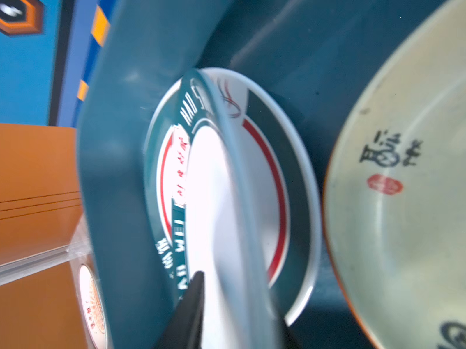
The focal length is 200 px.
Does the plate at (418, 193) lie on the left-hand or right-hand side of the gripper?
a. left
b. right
b.

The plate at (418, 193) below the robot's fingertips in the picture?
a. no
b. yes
a.

